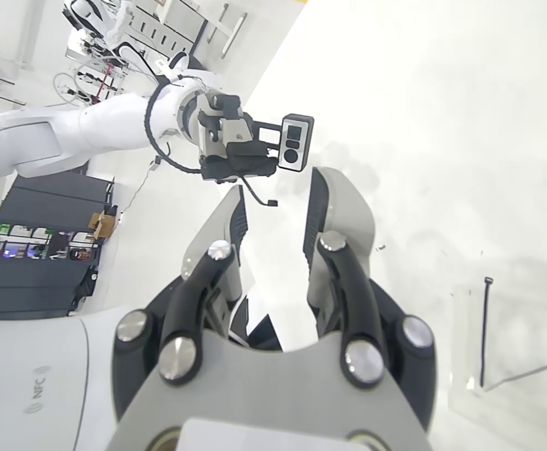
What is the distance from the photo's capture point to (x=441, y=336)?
0.249 metres

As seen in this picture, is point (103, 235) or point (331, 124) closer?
point (331, 124)

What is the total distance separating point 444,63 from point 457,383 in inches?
13.02

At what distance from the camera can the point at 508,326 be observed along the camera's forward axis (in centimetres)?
21.6

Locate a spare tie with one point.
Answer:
(484, 333)

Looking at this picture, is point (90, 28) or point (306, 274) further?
point (90, 28)

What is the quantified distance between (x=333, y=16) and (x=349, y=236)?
0.503m

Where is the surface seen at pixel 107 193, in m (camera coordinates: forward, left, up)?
(4.450, 3.049, 0.618)

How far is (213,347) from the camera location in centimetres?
6.7

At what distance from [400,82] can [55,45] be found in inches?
280.25

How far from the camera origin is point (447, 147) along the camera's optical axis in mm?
255

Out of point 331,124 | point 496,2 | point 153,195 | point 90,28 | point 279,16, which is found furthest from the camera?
point 153,195

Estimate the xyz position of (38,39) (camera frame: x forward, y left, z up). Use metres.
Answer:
(4.269, 4.633, 3.667)

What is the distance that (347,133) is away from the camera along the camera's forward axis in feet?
1.142

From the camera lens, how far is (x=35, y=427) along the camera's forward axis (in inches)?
10.38

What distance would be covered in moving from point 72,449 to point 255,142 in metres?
0.350

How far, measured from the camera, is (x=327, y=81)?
39.0 cm

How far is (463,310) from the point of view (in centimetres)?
23.8
